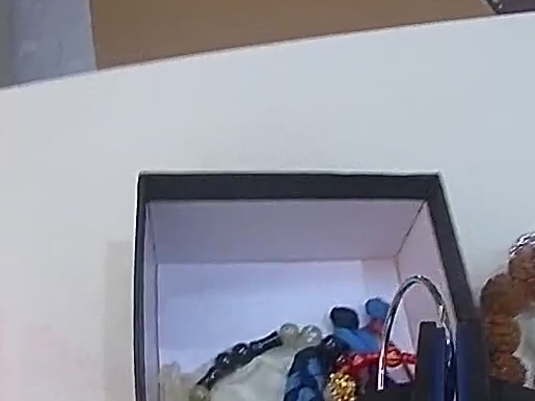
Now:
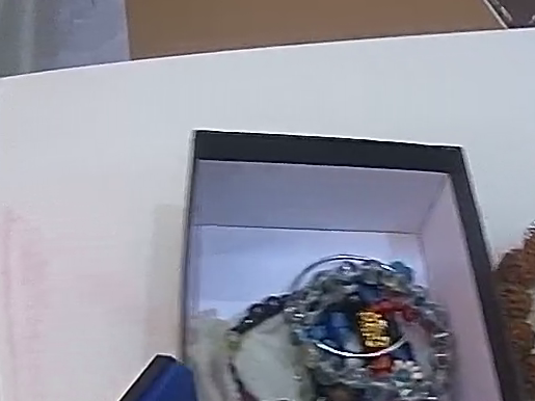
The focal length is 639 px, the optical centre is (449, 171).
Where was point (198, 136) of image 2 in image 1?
[145, 179]
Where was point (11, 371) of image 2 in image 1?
out of view
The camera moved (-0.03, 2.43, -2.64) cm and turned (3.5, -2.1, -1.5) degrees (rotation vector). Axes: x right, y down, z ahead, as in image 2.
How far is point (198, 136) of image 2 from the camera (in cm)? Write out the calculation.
Same point in image 1: (145, 179)
Lens distortion: too large to triangulate
Depth by eye ≈ 21.9 cm
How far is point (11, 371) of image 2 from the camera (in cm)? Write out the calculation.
Same point in image 1: out of view, so can't triangulate
Depth by eye ≈ 19.1 cm
